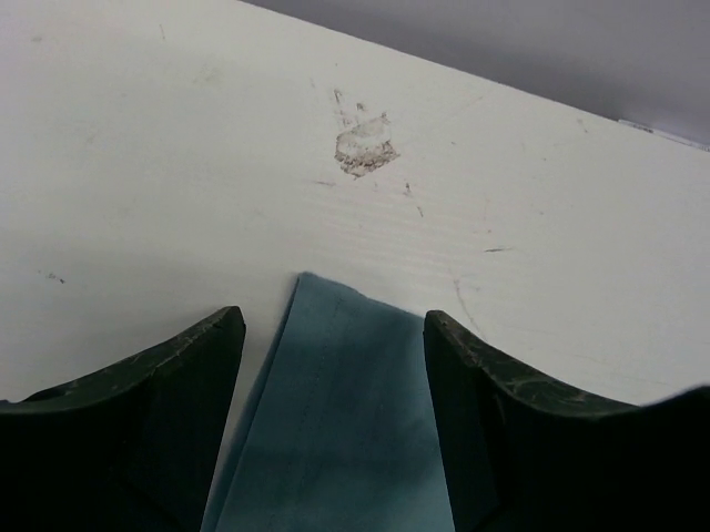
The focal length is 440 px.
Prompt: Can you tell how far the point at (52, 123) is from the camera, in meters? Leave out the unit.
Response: 0.154

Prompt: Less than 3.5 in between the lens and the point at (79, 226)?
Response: No

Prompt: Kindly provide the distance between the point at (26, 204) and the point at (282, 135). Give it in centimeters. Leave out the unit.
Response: 9.3

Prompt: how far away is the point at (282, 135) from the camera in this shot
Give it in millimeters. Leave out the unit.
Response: 173

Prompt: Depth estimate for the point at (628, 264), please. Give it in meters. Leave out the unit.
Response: 0.198

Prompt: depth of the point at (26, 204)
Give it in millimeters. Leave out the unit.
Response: 146

